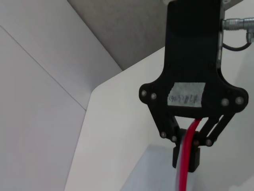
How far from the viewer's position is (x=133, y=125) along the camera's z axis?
0.40 meters

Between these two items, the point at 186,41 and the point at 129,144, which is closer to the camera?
the point at 186,41

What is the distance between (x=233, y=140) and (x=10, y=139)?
324 millimetres

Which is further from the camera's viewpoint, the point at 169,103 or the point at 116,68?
the point at 116,68

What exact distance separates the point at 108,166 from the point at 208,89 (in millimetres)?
260

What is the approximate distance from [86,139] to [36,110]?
0.11 metres

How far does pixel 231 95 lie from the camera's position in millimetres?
151

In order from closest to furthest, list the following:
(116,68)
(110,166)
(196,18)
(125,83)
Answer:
(196,18) < (110,166) < (125,83) < (116,68)

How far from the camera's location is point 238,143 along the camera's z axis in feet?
0.88

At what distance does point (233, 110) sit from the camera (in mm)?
151

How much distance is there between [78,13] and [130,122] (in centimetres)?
41.6

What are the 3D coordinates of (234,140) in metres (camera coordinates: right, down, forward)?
(0.123, 0.049, 0.272)

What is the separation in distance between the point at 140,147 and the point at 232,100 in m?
0.22

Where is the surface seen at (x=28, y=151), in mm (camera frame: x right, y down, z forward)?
(-160, 91, 410)

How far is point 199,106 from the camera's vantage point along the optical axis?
0.16 metres

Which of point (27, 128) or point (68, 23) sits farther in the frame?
point (68, 23)

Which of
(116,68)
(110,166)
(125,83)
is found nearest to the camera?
(110,166)

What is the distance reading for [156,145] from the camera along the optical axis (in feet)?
1.11

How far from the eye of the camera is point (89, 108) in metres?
0.56

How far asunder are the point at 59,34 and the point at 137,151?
368mm

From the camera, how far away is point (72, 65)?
1.941 feet

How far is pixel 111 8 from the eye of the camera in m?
0.67

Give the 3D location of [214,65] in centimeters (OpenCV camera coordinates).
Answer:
(5.8, -2.0, 15.6)
